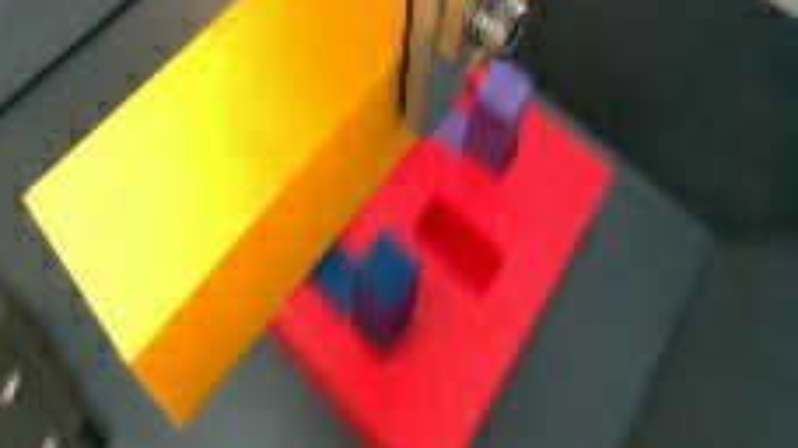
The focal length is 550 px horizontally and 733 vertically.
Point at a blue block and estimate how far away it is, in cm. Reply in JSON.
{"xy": [386, 285], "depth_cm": 31.7}
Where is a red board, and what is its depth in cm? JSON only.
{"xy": [491, 253], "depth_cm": 39.7}
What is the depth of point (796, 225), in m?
0.40
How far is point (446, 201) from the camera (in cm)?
40.6
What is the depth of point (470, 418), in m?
0.34
